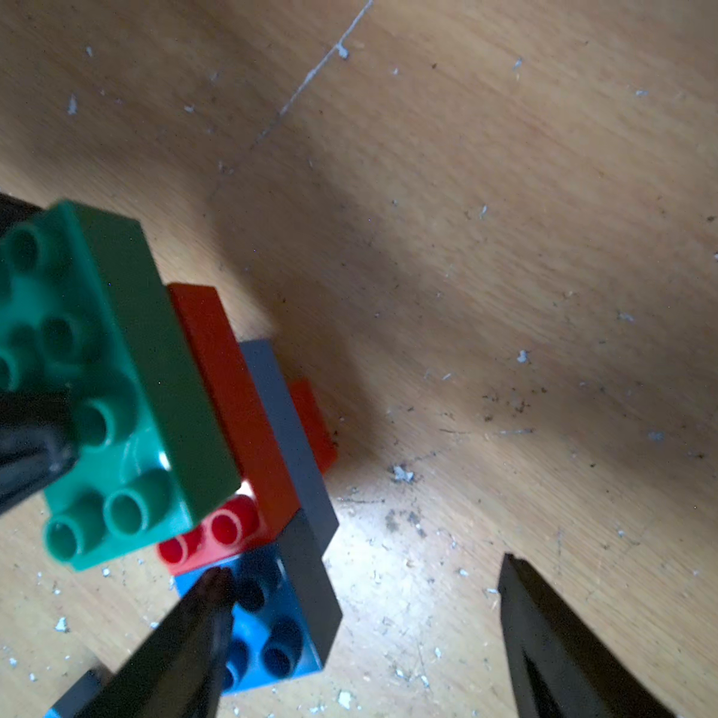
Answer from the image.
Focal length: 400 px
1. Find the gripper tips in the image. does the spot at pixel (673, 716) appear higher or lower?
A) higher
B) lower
B
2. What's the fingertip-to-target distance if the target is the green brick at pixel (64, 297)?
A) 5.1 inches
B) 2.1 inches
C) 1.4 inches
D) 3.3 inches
D
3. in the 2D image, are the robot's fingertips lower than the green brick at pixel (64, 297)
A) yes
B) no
A
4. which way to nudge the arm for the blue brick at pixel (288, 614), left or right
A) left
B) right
A
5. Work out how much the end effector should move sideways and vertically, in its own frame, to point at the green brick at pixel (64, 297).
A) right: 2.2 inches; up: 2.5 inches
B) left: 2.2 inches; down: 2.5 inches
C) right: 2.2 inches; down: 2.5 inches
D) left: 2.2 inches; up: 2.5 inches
D
